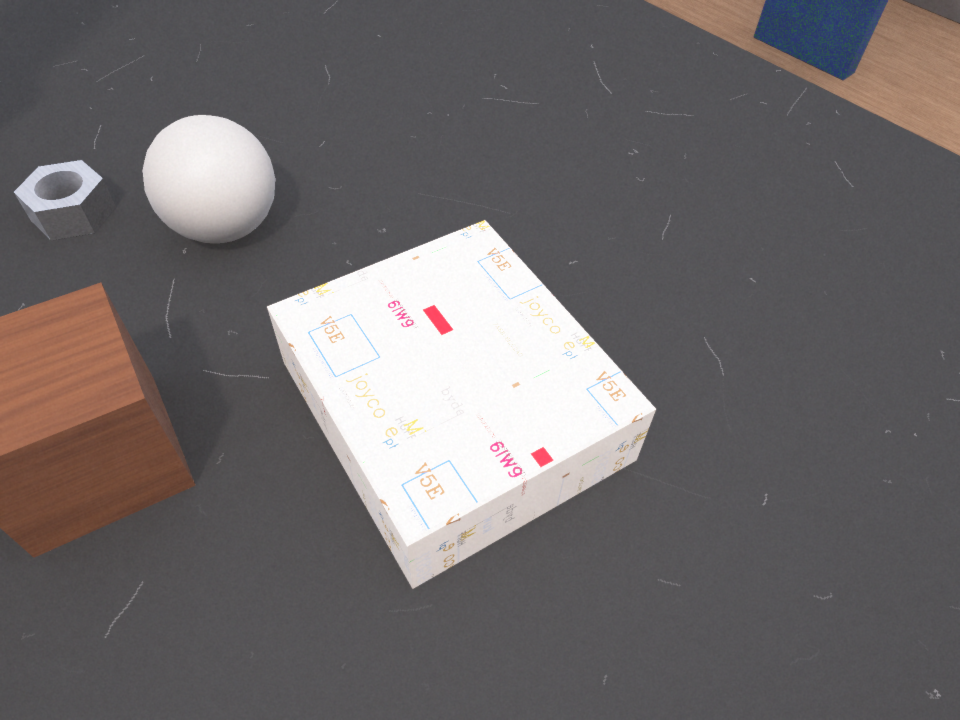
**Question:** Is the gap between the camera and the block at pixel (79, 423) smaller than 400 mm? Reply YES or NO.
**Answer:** YES

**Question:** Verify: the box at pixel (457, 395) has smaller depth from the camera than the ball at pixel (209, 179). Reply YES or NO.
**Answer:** YES

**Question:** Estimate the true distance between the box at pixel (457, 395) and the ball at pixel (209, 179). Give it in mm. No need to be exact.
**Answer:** 112

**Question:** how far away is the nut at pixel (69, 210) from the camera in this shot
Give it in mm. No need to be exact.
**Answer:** 257

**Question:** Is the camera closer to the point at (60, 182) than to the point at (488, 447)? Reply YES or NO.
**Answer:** NO

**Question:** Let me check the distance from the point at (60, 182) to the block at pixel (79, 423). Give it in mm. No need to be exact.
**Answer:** 144

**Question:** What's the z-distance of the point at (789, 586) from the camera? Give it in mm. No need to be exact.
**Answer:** 193

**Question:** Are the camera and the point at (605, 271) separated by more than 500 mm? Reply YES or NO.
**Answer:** NO

